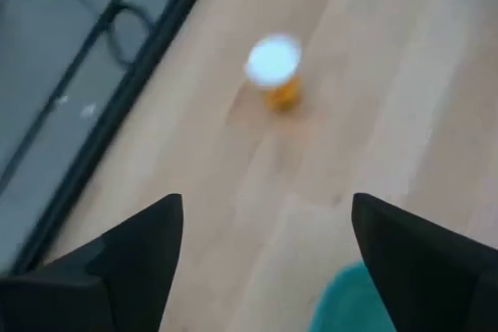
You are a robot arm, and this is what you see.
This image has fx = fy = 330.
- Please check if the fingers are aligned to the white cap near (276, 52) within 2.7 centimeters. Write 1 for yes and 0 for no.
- 0
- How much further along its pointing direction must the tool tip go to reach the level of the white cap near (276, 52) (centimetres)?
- Still 19 centimeters.
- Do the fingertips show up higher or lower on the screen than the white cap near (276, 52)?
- In the shot, the fingertips appear lower than the white cap near (276, 52).
